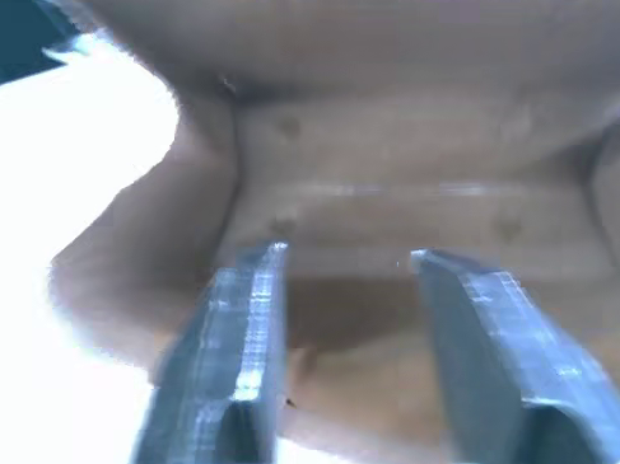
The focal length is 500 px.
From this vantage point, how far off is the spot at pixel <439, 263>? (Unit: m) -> 0.083
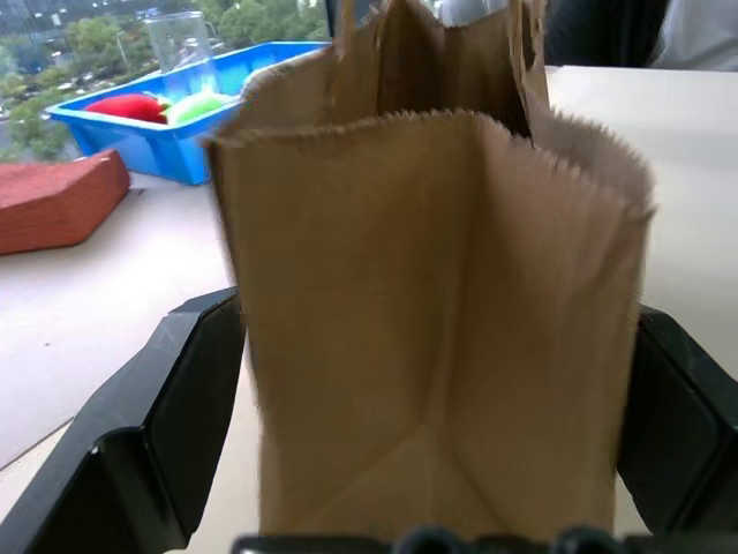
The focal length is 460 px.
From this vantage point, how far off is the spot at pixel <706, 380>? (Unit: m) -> 0.064
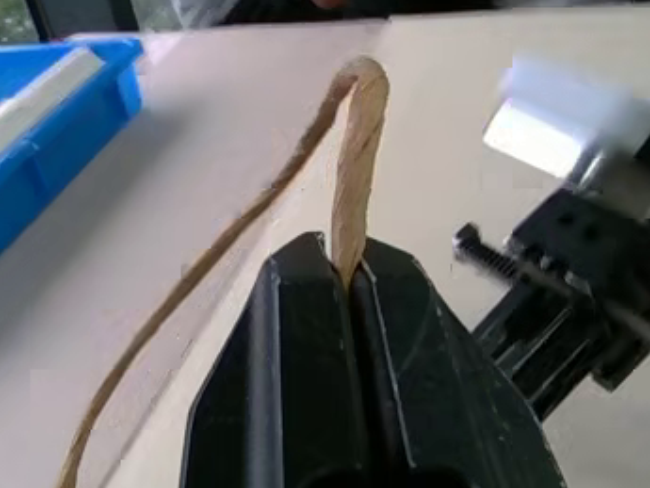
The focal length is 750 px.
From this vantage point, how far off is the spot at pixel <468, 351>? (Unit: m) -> 0.072
